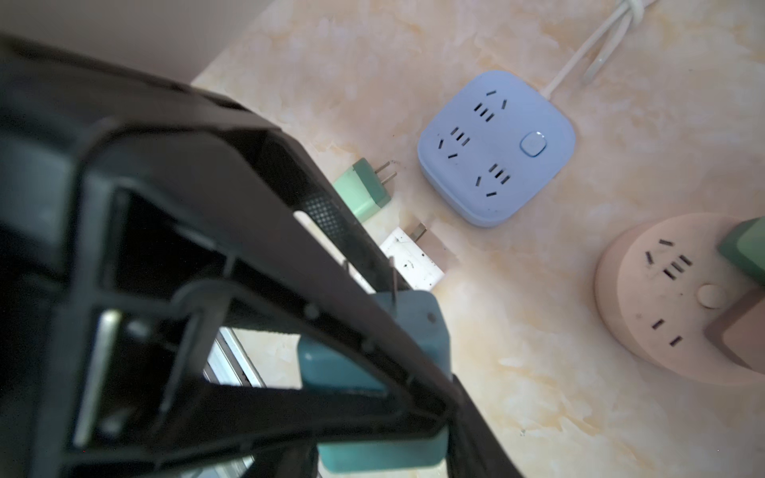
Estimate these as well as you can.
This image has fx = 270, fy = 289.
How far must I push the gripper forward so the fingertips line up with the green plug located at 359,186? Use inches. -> 6.6 inches
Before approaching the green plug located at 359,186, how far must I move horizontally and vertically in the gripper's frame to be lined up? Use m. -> 0.015 metres left, 0.022 metres up
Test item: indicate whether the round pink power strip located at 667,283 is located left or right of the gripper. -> right
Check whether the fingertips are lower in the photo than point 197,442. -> no
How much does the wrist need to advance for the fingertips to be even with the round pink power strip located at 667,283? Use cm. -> 8.0 centimetres
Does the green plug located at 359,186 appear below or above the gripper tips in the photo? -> above
